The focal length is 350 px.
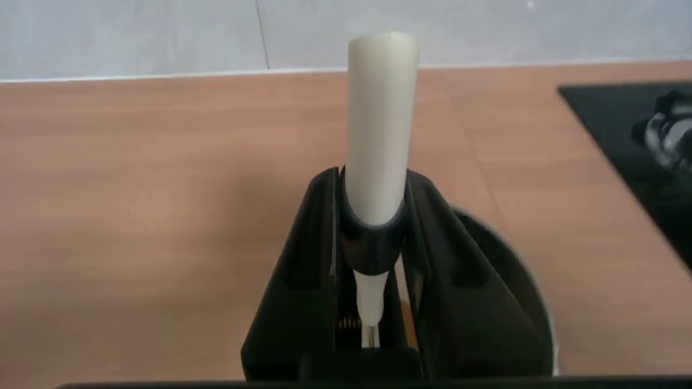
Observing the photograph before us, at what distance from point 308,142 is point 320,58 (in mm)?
213

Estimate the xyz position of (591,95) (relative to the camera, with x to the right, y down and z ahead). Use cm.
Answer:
(45.5, -19.0, 63.2)

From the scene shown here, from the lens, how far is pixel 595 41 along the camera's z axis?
0.666 meters

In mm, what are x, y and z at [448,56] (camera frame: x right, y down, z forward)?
(193, -266, 650)

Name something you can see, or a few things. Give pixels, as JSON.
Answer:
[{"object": "cream-handled utensil", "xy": [381, 119]}]

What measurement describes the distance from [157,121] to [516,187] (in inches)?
21.12

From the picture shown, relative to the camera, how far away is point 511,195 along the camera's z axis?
480 millimetres

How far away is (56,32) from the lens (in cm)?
56.4

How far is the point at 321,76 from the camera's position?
61.6cm

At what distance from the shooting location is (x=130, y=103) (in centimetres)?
54.5

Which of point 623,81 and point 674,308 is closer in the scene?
point 674,308

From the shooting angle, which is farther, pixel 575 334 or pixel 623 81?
pixel 623 81

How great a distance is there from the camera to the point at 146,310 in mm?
355

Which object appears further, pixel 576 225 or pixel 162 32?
pixel 162 32

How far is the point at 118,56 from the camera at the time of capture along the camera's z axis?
605mm

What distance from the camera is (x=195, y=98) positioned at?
559mm

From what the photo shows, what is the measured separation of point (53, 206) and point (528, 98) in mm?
739

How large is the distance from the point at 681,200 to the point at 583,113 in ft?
0.643
